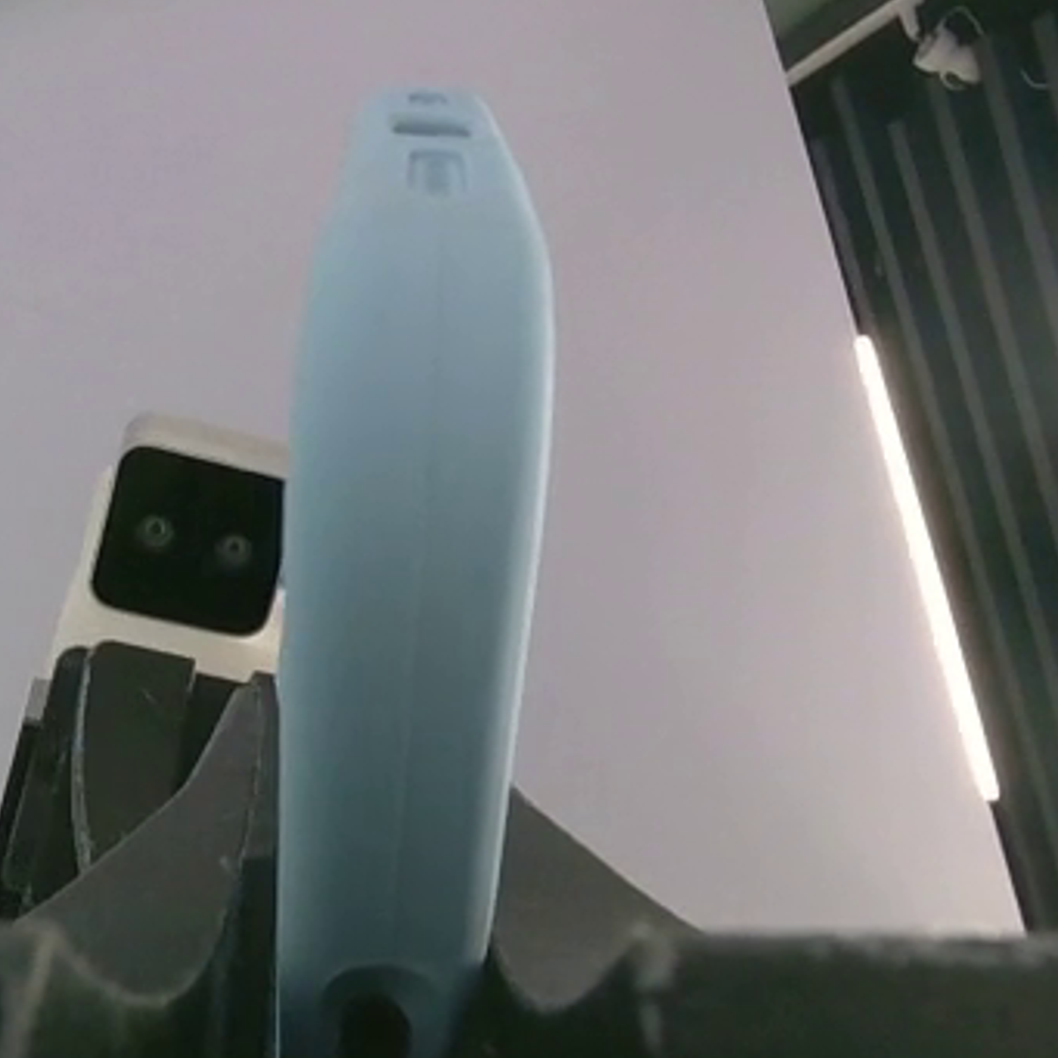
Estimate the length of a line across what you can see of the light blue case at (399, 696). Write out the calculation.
Real span ≈ 1.4 cm
Opposite edges: (280, 686), (515, 706)
Span in pixels = sqrt((515 - 280)^2 + (706 - 686)^2) = 236 px
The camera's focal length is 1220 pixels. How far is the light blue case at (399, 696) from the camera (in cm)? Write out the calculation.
Distance = focal length * real span / span in pixels = 1220 * 1.4 / 236 = 7.2 cm
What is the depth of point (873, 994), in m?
0.033
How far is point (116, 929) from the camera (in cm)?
7.7
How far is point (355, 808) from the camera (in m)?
0.071
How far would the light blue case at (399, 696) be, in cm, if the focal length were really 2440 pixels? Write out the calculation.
Distance = focal length * real span / span in pixels = 2440 * 1.4 / 236 = 14.5 cm
